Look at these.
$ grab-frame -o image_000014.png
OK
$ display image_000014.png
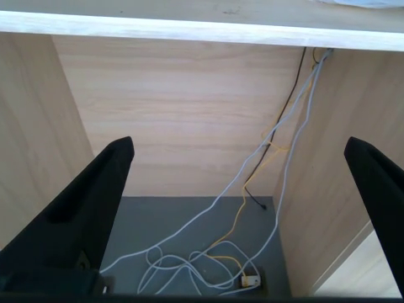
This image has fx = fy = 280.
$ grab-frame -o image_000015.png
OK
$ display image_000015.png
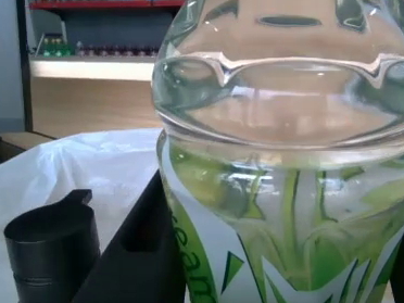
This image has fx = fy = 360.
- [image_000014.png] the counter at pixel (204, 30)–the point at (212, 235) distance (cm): 100
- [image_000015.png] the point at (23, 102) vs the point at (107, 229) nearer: point at (107, 229)
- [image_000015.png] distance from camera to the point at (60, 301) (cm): 14
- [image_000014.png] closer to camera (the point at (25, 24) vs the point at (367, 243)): point at (25, 24)
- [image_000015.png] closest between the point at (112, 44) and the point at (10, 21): point at (10, 21)
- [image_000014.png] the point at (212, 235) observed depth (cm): 118
